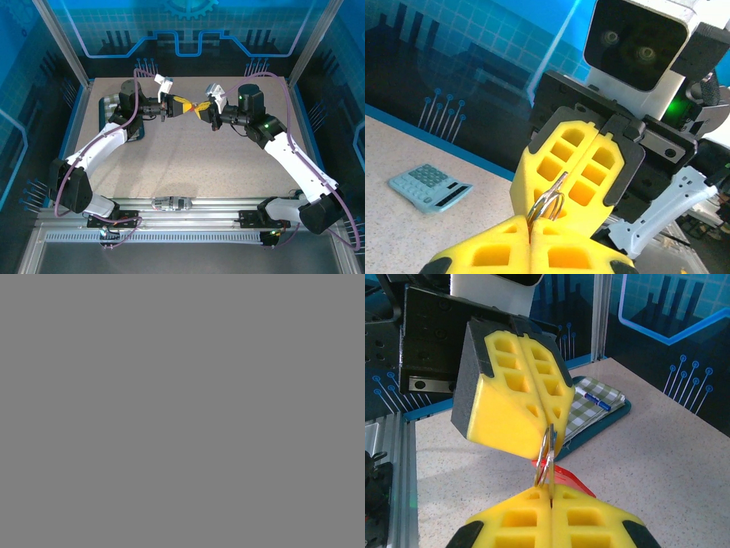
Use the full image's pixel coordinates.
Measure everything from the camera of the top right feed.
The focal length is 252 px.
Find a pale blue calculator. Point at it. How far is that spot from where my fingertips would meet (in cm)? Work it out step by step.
Where the fingertips would meet: pixel (529, 232), depth: about 9.3 cm
Pale blue calculator: pixel (429, 187), depth: about 54.4 cm
Ahead = object depth - fingertip depth = 54.4 - 9.3 = 45.1 cm
Right of the fingertips: about -21.1 cm
Down from the fingertips: about 6.8 cm
Distance = sqrt(ahead^2 + right^2 + down^2) = sqrt(45.1^2 + (-21.1)^2 + 6.8^2) = 50.3 cm
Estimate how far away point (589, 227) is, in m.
0.110
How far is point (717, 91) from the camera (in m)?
0.224
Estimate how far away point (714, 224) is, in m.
1.211
